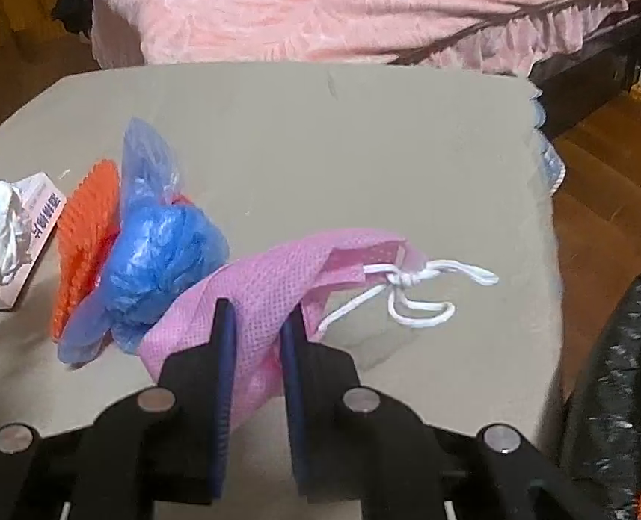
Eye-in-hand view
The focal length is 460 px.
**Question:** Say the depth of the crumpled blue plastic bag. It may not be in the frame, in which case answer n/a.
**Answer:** The camera is 19.2 cm from the crumpled blue plastic bag.

